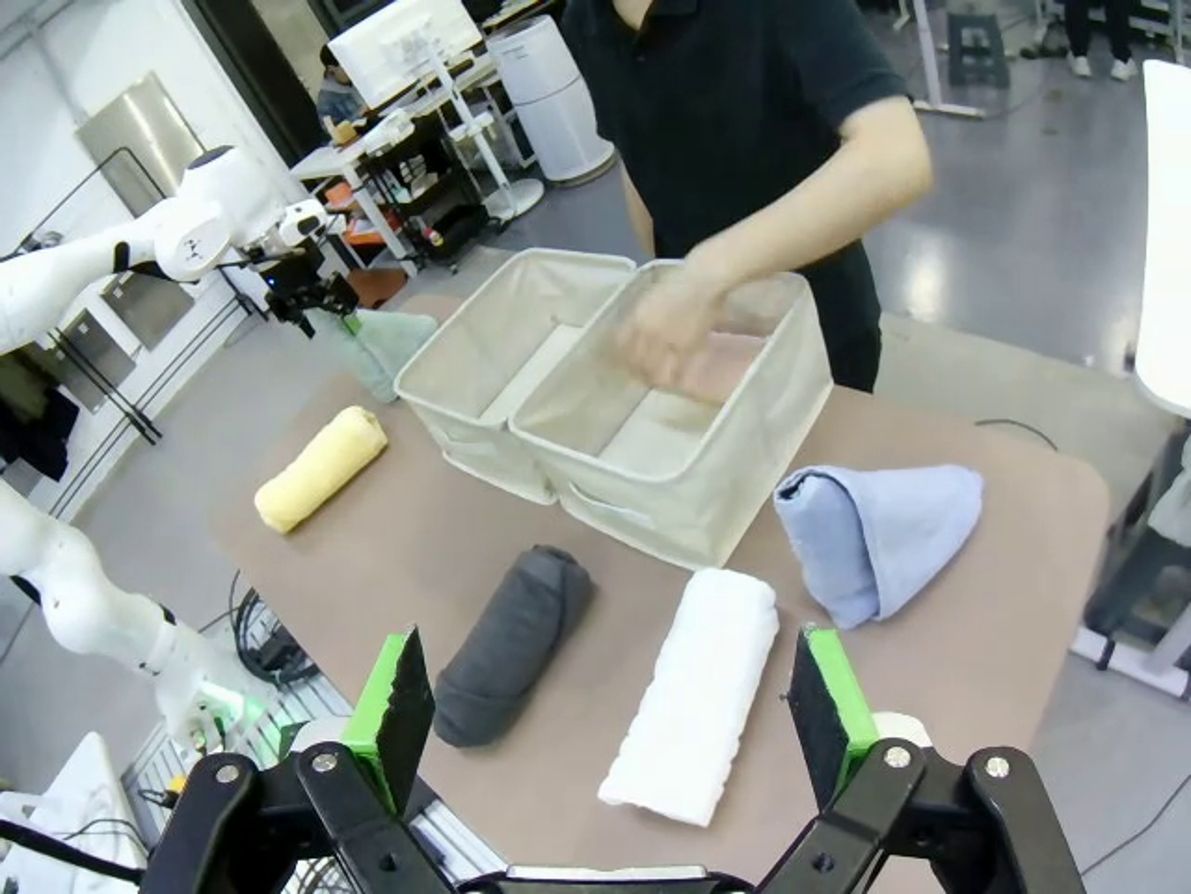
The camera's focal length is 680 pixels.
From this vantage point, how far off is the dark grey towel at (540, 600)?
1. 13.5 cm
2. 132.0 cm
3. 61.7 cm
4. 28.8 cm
3.
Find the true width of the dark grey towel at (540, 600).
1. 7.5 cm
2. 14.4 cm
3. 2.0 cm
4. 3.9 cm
1.
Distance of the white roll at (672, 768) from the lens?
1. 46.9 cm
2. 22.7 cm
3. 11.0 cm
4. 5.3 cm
1.
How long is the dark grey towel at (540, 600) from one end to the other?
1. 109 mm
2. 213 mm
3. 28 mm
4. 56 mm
2.
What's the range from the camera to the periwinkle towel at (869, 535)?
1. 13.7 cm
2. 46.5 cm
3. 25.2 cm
2.
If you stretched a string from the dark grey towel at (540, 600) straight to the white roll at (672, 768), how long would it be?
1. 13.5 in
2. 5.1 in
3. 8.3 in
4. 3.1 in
3.
